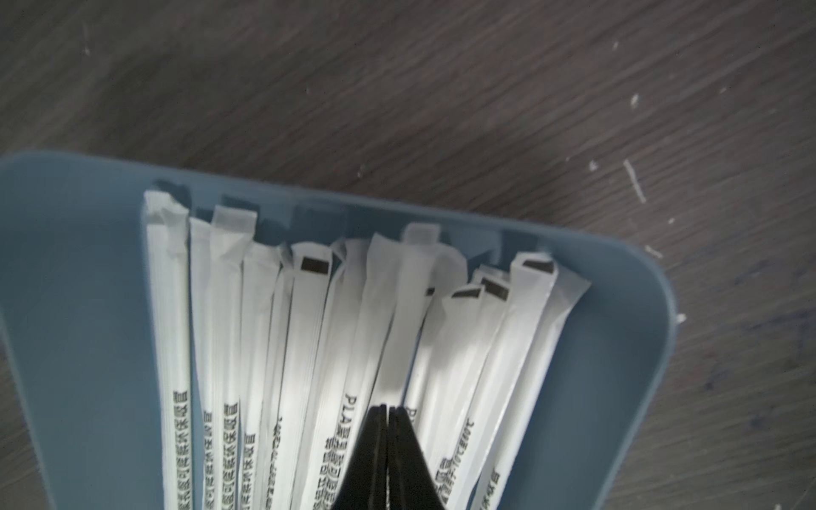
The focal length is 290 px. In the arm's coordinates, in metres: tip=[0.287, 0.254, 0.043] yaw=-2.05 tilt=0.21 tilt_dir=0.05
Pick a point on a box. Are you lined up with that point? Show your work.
Box: pixel (309, 331)
Where the gripper would land: (402, 391)
Offset right in the picture ≈ -0.035 m
Offset up in the picture ≈ 0.021 m
Picture right, in the arm's axes = (cos(yaw), sin(yaw)) = (cos(-2.05), sin(-2.05)) = (-0.461, -0.887)
Picture up, in the arm's axes = (-sin(yaw), cos(yaw)) = (0.887, -0.461)
Move = offset right * picture right + offset up * picture up = -0.035 * (-0.461, -0.887) + 0.021 * (0.887, -0.461) = (0.035, 0.021) m
Goal = tip + move = (0.287, 0.254) + (0.035, 0.021) = (0.322, 0.275) m
Length of the move = sqrt(0.035^2 + 0.021^2) = 0.041 m
Lined up (within 0.02 m)? 0.041 >= 0.02, so no
